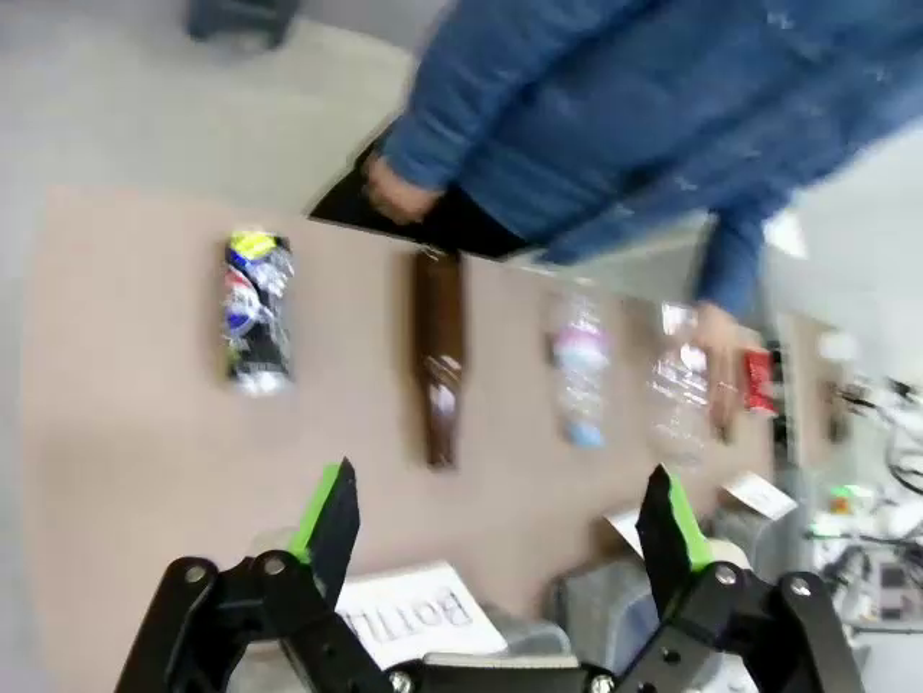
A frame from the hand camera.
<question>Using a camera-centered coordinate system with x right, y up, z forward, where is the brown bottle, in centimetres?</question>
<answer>(-2.1, 7.3, 45.2)</answer>
